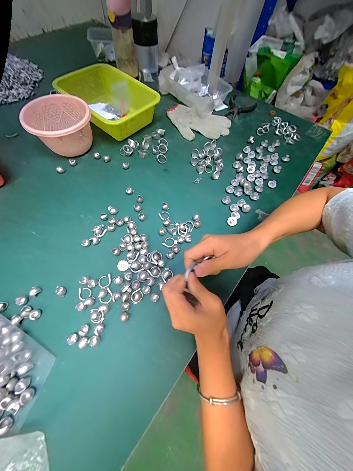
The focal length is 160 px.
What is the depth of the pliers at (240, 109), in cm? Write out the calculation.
Opposite edges: (229, 99), (255, 109)
Actual size across the line of sight ≈ 9.8 cm
Size in pixels = √((255 − 229)² + (109 − 99)²) = 28 px
Distance = focal length × actual size / size in pixels = 160 × 9.8 / 28 = 56.0 cm
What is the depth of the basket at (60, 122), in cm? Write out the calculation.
Opposite edges: (18, 118), (90, 118)
Actual size across the line of sight ≈ 18.4 cm
Size in pixels = 90 − 18 = 72 px
Distance = focal length × actual size / size in pixels = 160 × 18.4 / 72 = 40.9 cm
